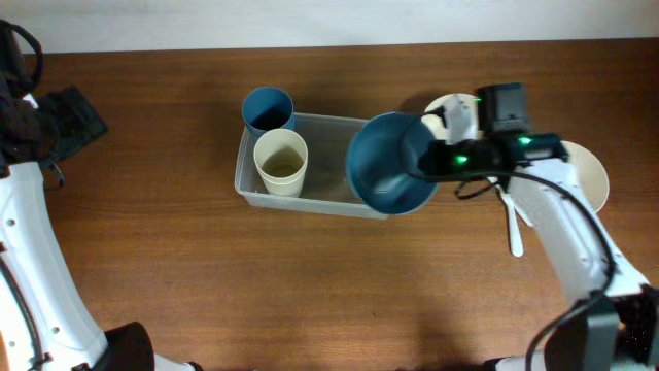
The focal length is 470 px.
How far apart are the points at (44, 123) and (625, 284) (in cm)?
56.4
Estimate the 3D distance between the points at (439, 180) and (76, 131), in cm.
49.4
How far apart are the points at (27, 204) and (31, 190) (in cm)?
1.4
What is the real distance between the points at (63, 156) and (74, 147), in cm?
1.5
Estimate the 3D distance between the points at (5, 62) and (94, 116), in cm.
14.2
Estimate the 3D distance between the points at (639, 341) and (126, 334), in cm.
49.6
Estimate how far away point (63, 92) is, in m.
0.56
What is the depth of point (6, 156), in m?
0.36
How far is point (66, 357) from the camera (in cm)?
38.1
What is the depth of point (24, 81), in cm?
43.8
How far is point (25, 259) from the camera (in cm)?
37.0
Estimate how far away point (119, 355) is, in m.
0.42
